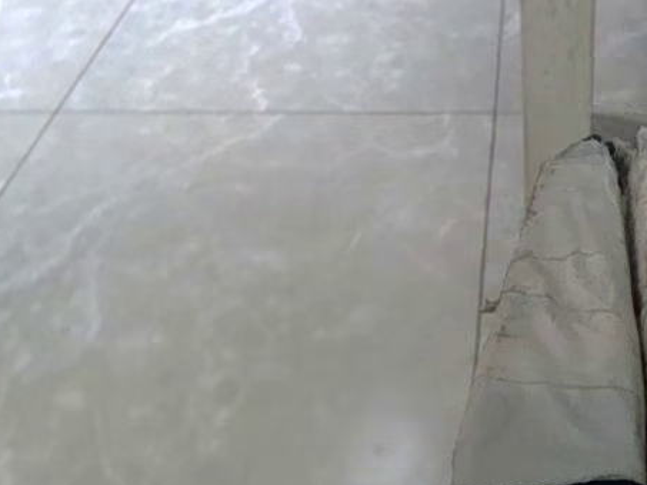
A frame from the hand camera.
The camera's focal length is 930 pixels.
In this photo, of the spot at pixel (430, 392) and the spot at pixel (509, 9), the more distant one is the spot at pixel (509, 9).
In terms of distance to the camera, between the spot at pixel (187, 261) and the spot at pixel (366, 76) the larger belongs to the spot at pixel (366, 76).
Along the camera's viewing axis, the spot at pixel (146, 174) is 123 cm out.
